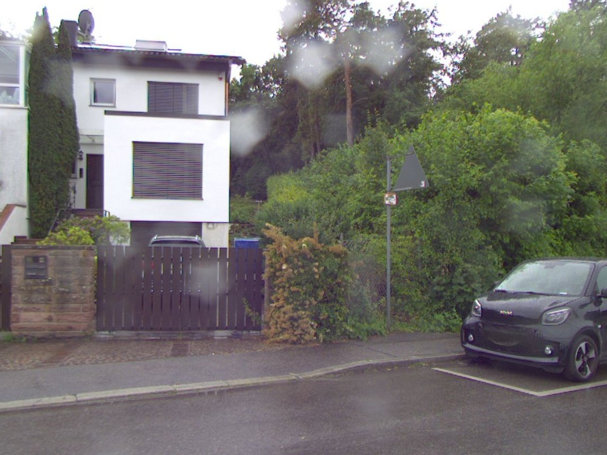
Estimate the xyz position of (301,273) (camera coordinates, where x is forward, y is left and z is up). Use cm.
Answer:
(838, 4, -68)

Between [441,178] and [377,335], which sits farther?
[441,178]

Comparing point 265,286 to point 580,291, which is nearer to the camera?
point 580,291

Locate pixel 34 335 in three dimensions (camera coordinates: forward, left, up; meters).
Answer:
(8.41, 4.33, -1.66)

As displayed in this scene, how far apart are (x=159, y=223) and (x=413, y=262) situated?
31.6 feet

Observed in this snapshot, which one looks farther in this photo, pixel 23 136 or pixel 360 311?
pixel 23 136

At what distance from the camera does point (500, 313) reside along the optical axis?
7583 mm

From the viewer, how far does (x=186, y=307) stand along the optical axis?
9.28m

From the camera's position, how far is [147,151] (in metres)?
17.6

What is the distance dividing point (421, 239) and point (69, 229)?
8.18m

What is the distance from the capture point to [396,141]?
48.1 ft

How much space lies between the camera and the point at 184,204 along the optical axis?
17690mm

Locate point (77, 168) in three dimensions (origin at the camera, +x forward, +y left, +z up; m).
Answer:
(19.89, 8.45, 2.10)

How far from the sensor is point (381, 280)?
1076 cm

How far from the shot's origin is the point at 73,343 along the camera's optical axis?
8.52m

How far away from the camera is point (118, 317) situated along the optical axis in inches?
356

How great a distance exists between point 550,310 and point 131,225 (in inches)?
542

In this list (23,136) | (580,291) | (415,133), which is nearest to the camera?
(580,291)

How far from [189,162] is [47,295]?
9.94m

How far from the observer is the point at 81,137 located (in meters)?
19.8

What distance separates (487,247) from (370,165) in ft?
18.3

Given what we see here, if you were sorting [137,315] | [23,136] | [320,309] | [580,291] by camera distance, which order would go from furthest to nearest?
[23,136] > [137,315] > [320,309] > [580,291]

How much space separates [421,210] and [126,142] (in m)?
10.2
